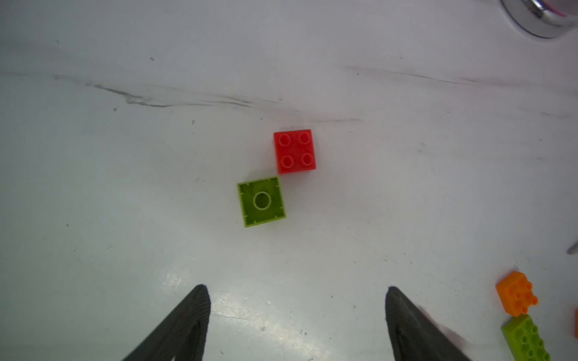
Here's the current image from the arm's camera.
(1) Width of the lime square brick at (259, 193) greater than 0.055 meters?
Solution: Nope.
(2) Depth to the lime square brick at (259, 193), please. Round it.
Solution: 0.16 meters.
